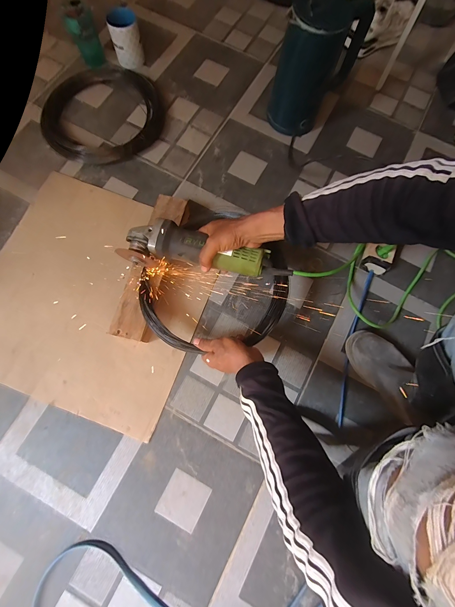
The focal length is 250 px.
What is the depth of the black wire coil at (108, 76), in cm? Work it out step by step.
Endpoints: (40, 114), (165, 114)
Actual size: about 34.4 cm
Size in the image = 165 - 40 = 125 px
Depth = focal length * actual size / size in the image = 250 * 34.4 / 125 = 68.8 cm
